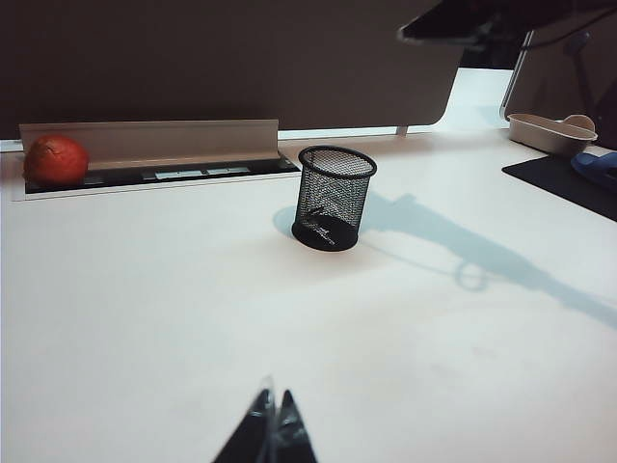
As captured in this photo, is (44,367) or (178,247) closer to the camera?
(44,367)

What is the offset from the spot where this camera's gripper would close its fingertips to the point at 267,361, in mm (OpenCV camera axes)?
(-31, 67, 263)

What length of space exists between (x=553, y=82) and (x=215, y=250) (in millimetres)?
973

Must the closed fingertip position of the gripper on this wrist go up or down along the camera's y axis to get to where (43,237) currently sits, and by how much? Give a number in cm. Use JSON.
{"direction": "up", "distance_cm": 3.3}

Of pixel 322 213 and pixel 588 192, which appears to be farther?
pixel 588 192

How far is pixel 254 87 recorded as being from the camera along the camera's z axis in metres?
0.73

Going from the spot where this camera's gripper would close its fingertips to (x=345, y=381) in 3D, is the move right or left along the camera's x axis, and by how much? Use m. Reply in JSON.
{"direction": "right", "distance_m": 0.032}

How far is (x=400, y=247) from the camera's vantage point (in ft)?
1.78

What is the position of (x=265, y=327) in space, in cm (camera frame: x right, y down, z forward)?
(-4.6, 8.5, 39.1)

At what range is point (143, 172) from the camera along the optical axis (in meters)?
0.63

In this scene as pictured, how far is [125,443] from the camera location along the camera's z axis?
0.28 m

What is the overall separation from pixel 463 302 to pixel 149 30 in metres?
0.54

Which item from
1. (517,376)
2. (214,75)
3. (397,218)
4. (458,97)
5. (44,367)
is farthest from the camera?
(458,97)

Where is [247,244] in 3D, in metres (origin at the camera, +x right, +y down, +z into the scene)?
(-0.080, 0.014, 0.503)

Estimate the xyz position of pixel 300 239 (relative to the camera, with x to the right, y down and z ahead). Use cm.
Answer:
(-2.0, 0.8, 52.4)

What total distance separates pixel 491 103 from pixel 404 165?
0.74 metres

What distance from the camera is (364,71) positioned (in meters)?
0.81

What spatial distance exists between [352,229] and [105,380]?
300 millimetres

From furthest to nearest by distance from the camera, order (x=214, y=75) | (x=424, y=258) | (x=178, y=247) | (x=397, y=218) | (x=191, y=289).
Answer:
(x=214, y=75) > (x=397, y=218) > (x=424, y=258) > (x=178, y=247) > (x=191, y=289)

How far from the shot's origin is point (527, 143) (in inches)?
39.65

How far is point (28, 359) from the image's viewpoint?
329 millimetres

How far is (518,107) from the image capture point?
1072 millimetres

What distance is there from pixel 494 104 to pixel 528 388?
116.6 cm

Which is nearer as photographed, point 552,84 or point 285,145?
point 285,145

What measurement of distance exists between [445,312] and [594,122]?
98.4 centimetres

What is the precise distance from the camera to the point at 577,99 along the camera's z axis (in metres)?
1.11

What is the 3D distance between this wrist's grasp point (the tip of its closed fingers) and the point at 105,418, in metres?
0.26
